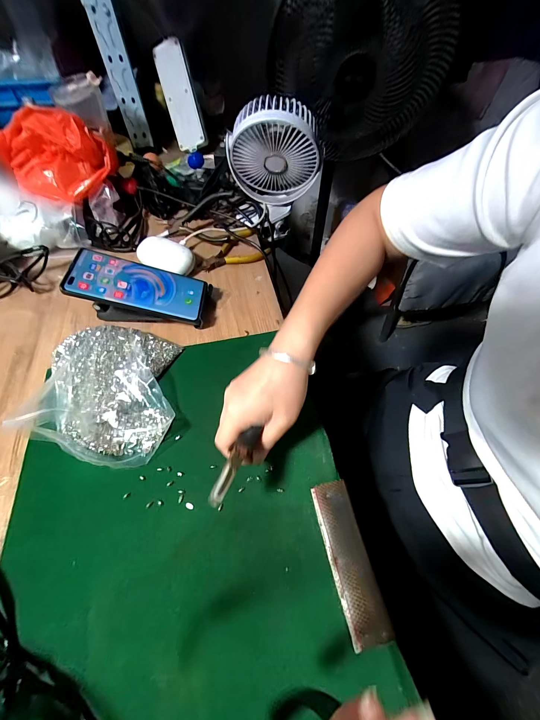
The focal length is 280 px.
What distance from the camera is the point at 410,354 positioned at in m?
1.40

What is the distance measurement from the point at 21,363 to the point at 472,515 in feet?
1.79

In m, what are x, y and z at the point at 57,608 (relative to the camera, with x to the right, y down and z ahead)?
(-0.175, 0.205, 0.233)

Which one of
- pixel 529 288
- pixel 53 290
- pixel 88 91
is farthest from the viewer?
pixel 88 91

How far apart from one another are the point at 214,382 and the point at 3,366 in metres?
0.28

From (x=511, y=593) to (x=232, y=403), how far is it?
1.091 feet

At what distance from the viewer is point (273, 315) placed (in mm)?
404

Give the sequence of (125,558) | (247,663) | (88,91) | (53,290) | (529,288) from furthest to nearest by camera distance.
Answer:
(88,91)
(53,290)
(125,558)
(247,663)
(529,288)

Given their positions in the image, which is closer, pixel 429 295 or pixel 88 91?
pixel 88 91

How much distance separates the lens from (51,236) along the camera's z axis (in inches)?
17.95

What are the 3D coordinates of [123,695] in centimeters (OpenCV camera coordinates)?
(-10.8, 24.8, 20.8)

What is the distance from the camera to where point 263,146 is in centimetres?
44.6

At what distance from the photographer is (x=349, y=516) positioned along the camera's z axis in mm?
264

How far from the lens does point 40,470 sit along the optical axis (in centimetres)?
29.1

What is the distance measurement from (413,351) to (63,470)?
1.46m

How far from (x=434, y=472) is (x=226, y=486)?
231mm

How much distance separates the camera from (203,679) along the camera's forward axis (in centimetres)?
21.2

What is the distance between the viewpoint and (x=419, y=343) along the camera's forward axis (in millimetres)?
1414

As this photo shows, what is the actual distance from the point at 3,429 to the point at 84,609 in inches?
8.21

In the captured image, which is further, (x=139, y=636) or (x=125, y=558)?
(x=125, y=558)

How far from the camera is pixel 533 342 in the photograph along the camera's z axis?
0.19 m

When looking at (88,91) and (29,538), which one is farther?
(88,91)

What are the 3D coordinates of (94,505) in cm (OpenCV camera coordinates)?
(-17.0, 14.1, 27.4)
